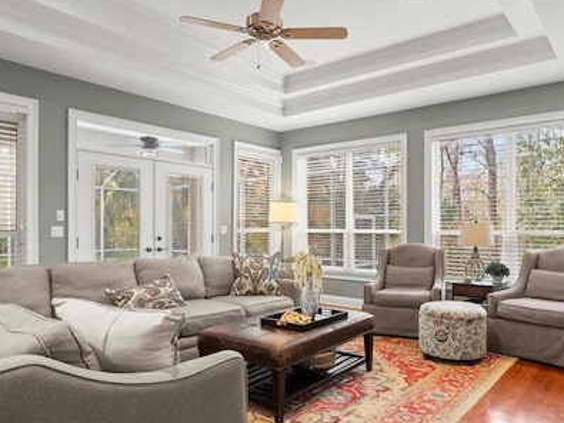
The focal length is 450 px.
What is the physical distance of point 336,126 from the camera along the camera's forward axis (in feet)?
21.3

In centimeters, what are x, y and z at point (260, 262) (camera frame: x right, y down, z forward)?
(-21, 52, 457)

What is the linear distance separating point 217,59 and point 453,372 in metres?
3.14

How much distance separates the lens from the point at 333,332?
119 inches

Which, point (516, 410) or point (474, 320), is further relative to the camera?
point (474, 320)

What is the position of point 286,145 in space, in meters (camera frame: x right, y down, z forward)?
(0.08, -1.04, 7.09)

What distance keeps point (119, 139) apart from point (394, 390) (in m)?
4.03

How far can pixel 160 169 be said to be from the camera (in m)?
5.59

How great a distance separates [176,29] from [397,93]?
247 centimetres

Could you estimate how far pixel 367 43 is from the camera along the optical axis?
4614mm

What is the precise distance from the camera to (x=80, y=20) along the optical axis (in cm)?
393

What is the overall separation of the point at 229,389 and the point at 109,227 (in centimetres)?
390

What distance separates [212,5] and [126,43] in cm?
98

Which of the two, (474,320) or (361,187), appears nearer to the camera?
(474,320)

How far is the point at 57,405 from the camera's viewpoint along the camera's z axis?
3.89 ft

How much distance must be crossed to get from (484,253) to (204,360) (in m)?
4.36

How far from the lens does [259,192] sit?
684 cm

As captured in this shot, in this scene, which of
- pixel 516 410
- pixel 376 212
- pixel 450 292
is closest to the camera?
pixel 516 410

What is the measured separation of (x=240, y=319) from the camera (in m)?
3.85

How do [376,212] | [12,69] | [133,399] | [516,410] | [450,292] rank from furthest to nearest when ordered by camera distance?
[376,212], [450,292], [12,69], [516,410], [133,399]

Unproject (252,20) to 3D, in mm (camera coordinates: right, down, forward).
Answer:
(-202, -1321, 3166)

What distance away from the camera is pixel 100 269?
374cm

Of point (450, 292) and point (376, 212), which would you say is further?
point (376, 212)
